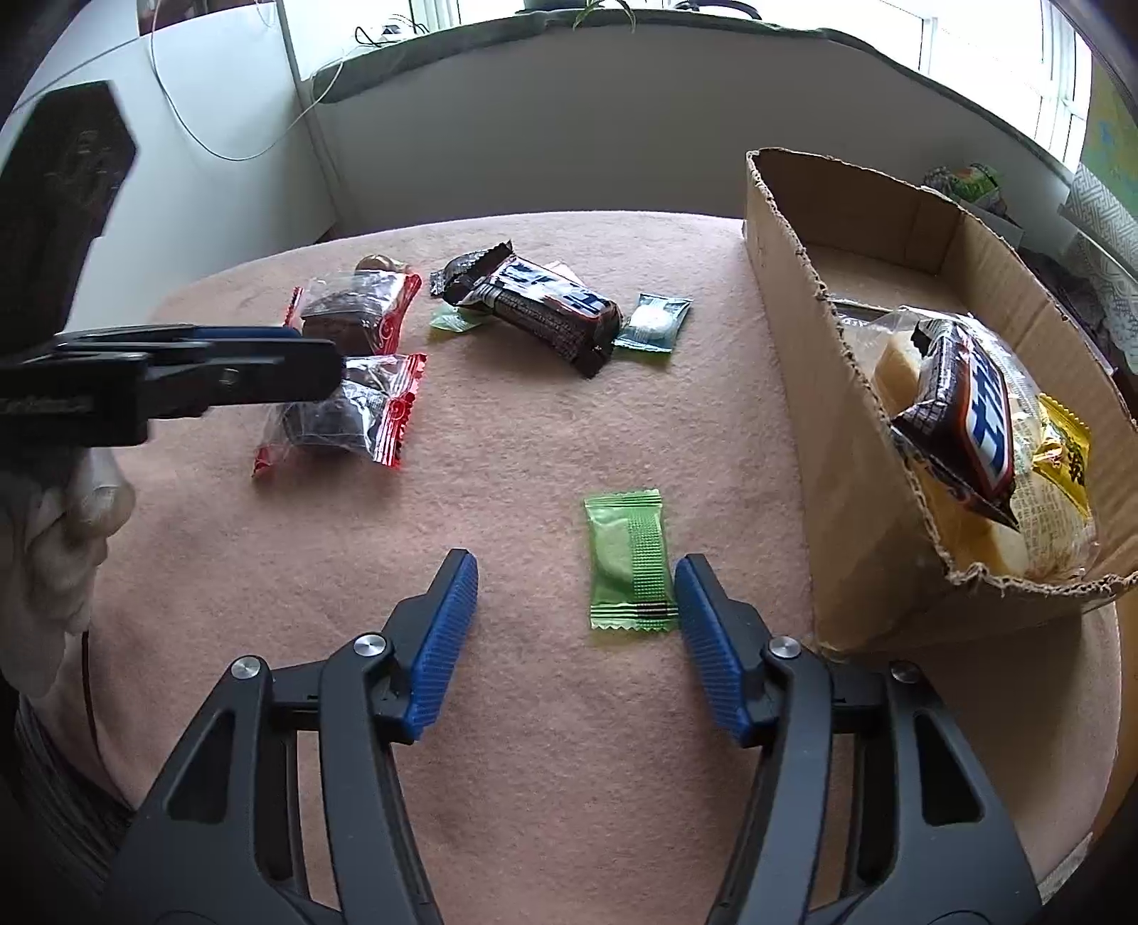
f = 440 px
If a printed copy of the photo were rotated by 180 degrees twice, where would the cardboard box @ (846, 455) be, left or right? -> Right.
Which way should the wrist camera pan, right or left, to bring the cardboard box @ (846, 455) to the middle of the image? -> Right.
